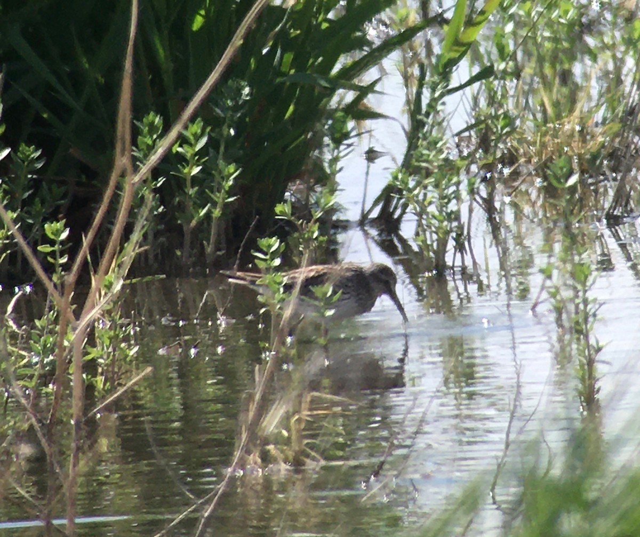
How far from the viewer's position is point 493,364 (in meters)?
10.3

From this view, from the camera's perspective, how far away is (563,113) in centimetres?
1767

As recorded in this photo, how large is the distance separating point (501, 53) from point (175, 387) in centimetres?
472

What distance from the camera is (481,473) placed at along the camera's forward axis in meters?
4.67

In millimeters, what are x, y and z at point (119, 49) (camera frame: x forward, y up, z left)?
(13391, 1088, 999)

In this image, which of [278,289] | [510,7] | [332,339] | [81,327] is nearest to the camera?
[81,327]

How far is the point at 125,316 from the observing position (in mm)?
12594

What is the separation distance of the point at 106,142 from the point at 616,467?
8069mm

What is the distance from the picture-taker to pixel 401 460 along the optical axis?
7992 millimetres

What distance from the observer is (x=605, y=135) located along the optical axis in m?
16.8

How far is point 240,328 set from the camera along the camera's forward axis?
482 inches

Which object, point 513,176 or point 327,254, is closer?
point 327,254

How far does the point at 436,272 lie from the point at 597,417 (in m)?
8.36

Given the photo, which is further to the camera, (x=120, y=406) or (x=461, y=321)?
(x=461, y=321)

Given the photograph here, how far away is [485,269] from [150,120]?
2.30 metres

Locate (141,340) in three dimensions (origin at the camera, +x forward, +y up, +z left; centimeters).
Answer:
(1193, -32, 79)

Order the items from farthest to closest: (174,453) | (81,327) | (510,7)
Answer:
1. (510,7)
2. (174,453)
3. (81,327)

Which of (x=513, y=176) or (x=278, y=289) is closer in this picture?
(x=278, y=289)

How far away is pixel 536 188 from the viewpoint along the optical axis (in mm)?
17859

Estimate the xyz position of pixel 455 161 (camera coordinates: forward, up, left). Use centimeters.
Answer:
(1403, 56, -70)

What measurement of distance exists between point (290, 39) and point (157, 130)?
5.28 feet

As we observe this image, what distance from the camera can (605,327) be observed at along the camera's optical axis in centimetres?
1106

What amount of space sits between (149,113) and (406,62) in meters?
4.16
